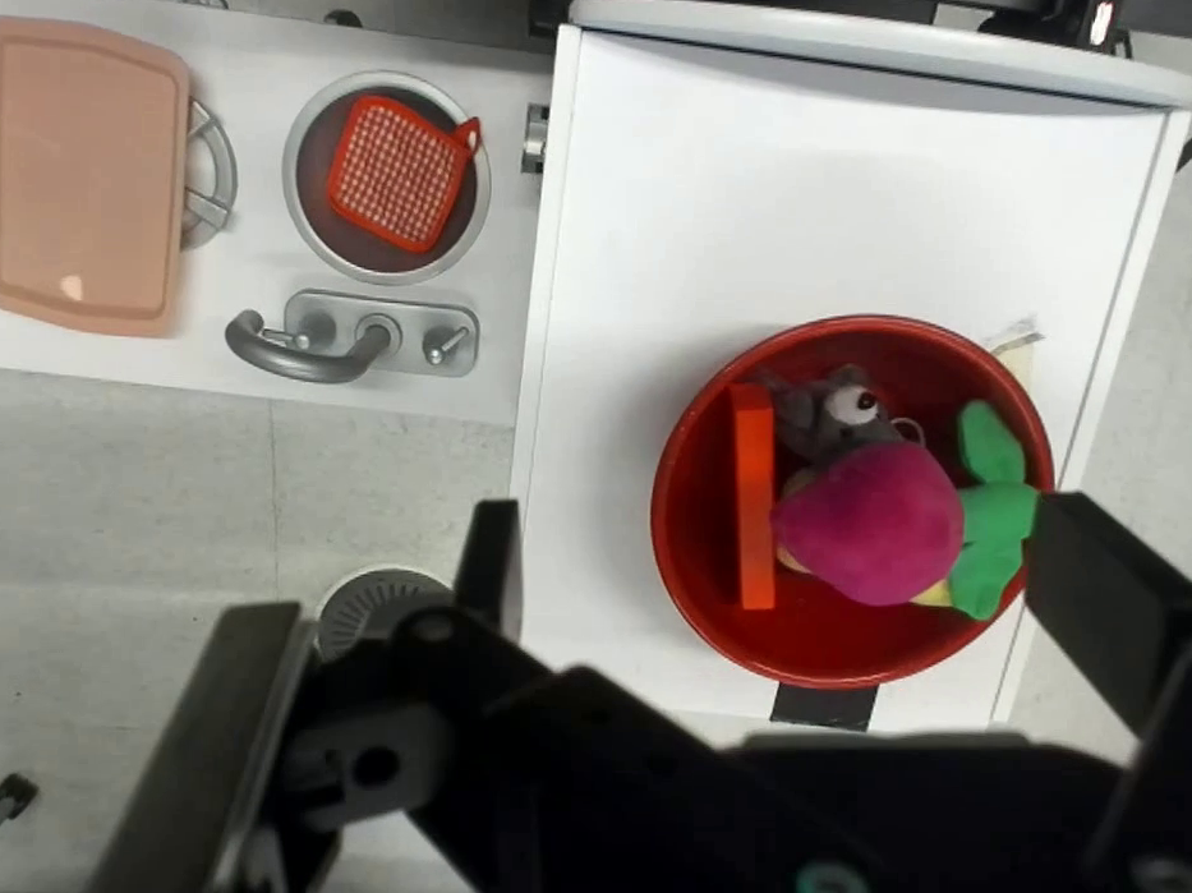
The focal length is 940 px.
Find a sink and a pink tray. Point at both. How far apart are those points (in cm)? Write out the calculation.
Sink: at (312, 185), depth ≈ 76.5 cm
Pink tray: at (82, 176), depth ≈ 72.3 cm
Difference across the image ≈ 16.4 cm
Depth difference = 76.5 - 72.3 = 4.2 cm
Straight-line distance = √(difference across the image² + depth difference²) = √(16.4² + 4.2²) = 16.9 cm
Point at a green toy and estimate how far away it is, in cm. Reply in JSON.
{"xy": [992, 530], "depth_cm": 36.2}
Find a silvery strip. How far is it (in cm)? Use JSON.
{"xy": [262, 739], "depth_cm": 9.4}
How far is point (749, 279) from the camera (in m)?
0.398
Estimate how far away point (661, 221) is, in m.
0.389
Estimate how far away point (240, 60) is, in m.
0.723
